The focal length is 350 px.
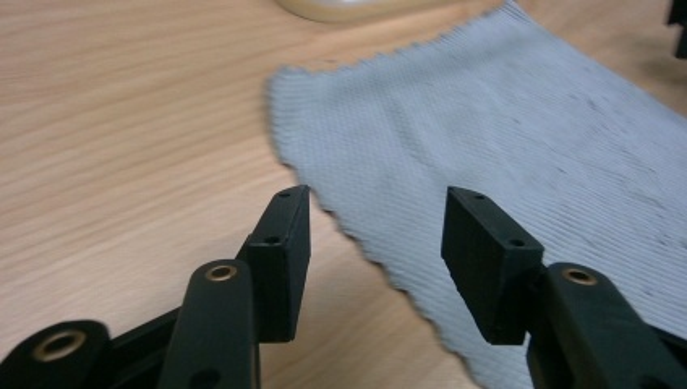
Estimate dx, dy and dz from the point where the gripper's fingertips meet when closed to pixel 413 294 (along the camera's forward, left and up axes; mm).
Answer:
(27, -18, -32)

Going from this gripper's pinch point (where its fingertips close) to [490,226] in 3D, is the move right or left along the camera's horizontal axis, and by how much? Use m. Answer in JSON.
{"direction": "right", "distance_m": 0.023}

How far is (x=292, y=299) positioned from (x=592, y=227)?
173mm

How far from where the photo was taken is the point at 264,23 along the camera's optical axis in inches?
8.32

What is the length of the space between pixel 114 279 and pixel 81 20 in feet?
0.48

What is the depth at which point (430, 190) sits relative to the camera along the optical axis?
16.4cm

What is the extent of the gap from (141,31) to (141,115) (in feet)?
0.21

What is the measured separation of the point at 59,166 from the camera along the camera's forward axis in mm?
131

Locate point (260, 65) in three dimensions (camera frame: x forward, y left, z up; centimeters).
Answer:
(18.8, 4.5, 6.9)

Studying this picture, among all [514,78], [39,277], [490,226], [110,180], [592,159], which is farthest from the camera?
[514,78]

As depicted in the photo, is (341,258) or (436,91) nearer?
(341,258)

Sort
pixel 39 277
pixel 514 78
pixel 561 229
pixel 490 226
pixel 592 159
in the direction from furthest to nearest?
1. pixel 514 78
2. pixel 592 159
3. pixel 561 229
4. pixel 39 277
5. pixel 490 226

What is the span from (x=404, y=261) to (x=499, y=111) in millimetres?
124

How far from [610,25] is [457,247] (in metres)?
0.38

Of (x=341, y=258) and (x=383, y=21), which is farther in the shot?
(x=383, y=21)

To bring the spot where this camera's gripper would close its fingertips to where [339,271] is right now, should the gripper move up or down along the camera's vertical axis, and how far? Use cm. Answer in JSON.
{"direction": "down", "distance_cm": 2.3}

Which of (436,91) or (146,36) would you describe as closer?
(146,36)

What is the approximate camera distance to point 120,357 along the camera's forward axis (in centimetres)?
5.8

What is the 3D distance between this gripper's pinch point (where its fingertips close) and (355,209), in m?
0.04

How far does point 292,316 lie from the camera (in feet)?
0.26

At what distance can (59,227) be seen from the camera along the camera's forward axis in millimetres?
120

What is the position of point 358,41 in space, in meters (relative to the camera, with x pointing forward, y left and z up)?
(0.221, -0.009, 0.097)

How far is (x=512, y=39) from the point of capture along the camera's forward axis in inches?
10.62

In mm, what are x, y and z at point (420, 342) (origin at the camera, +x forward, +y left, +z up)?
(131, -29, -55)

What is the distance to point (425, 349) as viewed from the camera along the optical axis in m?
0.13

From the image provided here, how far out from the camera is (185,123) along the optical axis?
15.5 centimetres

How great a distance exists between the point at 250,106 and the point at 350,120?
0.163 feet
